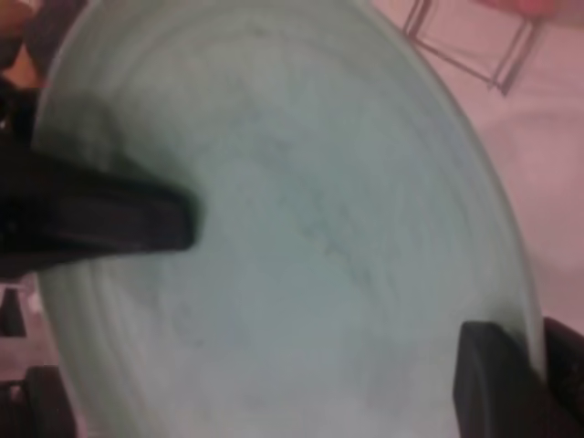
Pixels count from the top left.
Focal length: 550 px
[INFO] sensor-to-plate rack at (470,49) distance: 334 mm
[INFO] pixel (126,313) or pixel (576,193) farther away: pixel (576,193)
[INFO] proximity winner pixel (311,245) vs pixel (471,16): pixel (311,245)
